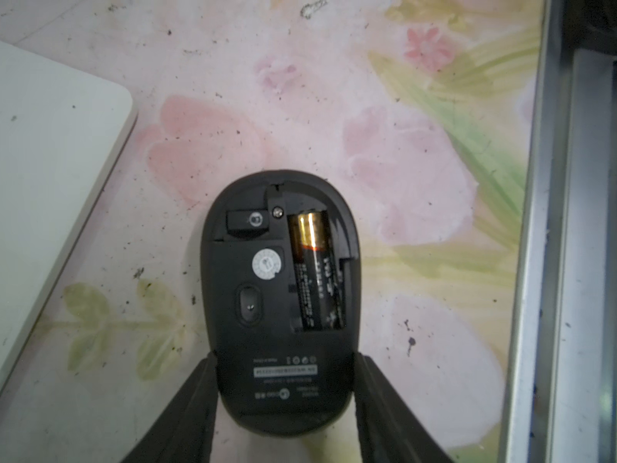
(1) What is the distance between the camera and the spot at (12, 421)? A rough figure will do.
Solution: Approximately 100mm.
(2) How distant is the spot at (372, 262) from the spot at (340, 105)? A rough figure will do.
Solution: The distance is about 80mm.
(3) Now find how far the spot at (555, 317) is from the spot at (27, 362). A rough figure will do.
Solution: The distance is about 243mm.
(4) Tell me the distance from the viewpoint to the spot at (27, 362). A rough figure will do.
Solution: It's 104mm away.
